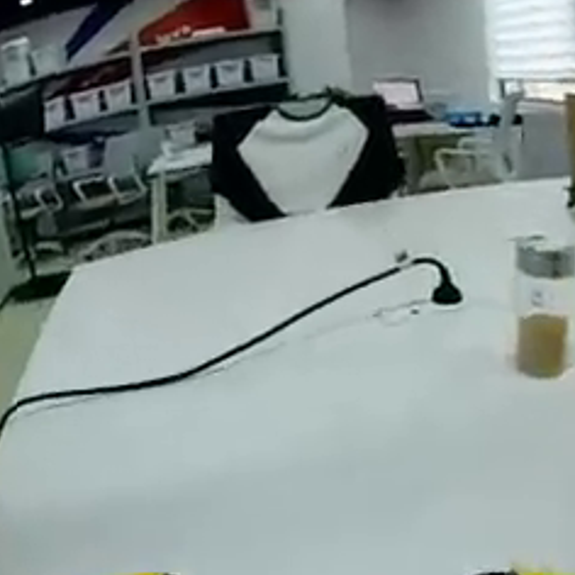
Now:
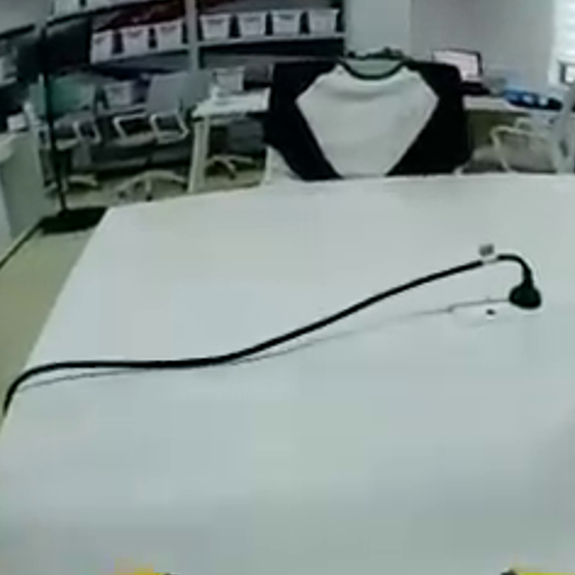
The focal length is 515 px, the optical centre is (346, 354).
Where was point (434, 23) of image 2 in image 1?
[372, 56]
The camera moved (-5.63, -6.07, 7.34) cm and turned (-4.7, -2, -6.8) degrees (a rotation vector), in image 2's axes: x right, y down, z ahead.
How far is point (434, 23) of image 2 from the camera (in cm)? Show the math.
In image 1: (372, 56)
Lens distortion: too large to triangulate
Depth ≈ 426.2 cm
